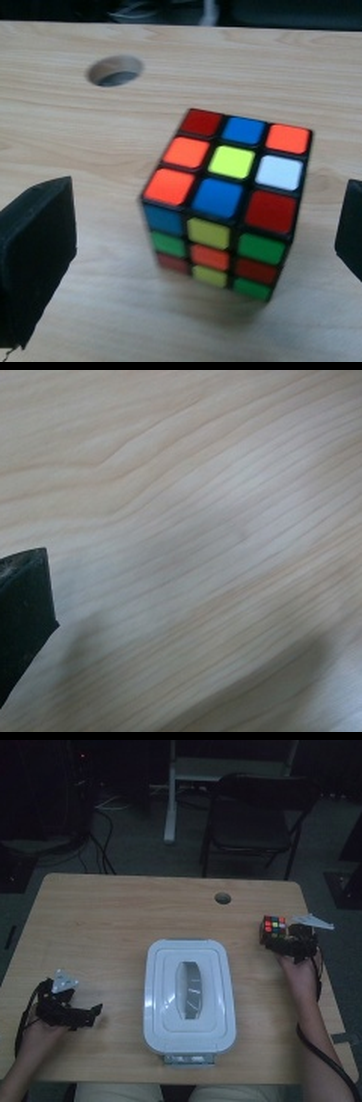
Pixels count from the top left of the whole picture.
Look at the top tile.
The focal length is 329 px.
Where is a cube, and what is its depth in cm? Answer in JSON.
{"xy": [226, 204], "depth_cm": 11.4}
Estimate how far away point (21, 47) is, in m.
0.327
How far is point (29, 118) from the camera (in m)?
0.250
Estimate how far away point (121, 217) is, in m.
0.183
